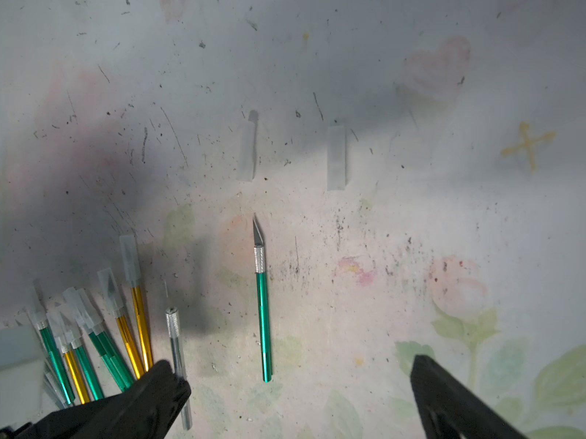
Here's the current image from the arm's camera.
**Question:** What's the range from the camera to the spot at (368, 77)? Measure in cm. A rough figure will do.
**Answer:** 17 cm.

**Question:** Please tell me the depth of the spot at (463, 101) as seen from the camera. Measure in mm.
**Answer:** 158 mm.

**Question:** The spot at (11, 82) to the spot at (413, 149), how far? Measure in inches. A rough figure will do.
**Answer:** 15 in.

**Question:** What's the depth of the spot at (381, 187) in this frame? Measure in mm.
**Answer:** 177 mm.

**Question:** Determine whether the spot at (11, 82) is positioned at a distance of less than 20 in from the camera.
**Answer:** Yes.

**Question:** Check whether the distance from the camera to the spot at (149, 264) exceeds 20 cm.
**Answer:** Yes.

